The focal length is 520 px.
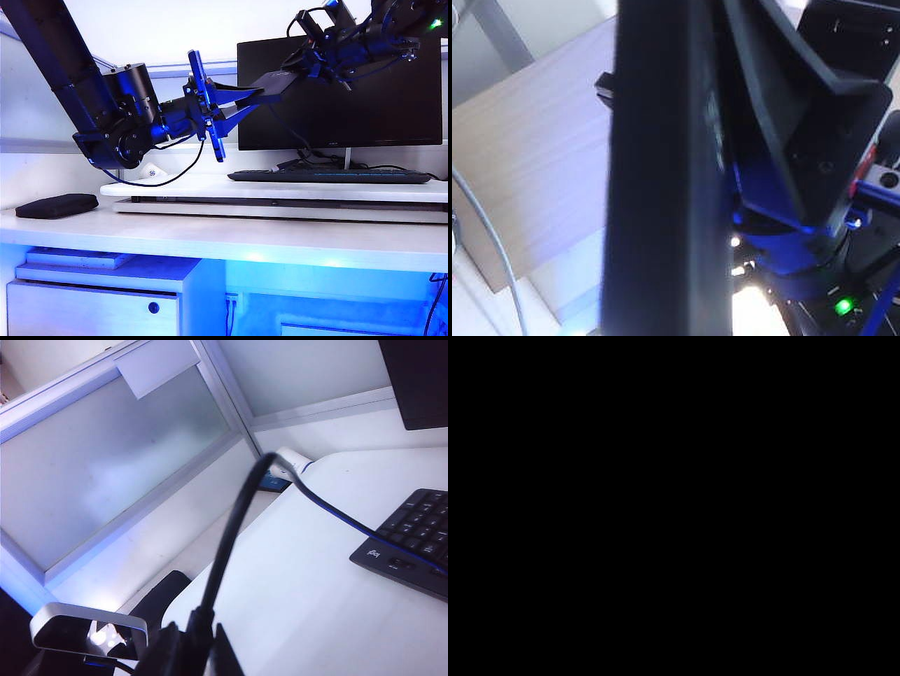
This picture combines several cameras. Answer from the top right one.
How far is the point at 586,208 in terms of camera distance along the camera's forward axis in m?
0.598

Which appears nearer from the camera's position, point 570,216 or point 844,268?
point 844,268

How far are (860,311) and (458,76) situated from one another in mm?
615

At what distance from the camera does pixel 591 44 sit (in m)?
0.607

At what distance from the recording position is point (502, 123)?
0.600 meters

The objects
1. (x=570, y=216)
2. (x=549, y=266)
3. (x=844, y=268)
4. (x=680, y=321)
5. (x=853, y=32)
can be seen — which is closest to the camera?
(x=680, y=321)

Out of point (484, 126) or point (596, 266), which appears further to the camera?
point (596, 266)

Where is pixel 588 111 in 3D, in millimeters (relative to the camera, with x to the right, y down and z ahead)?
(-97, -63, 603)

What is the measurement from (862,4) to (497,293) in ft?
1.710

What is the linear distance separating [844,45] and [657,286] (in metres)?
0.182

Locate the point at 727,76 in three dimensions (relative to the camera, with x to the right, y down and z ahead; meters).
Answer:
(0.013, -0.024, 0.137)

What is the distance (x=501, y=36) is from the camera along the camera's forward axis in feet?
2.374

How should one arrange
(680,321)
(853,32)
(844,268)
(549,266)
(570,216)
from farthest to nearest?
1. (549,266)
2. (570,216)
3. (844,268)
4. (853,32)
5. (680,321)

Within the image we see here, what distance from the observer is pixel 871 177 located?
0.590ft

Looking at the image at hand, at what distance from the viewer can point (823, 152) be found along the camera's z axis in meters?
0.160

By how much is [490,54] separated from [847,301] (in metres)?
0.600

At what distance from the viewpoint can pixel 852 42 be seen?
0.223m

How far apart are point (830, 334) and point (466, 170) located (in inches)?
17.88

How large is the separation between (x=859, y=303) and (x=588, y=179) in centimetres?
38.4

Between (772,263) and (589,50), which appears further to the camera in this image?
(589,50)

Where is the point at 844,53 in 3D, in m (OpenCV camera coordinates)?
(0.072, -0.049, 0.223)

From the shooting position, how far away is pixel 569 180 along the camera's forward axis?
599 mm

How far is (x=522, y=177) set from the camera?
23.53 inches
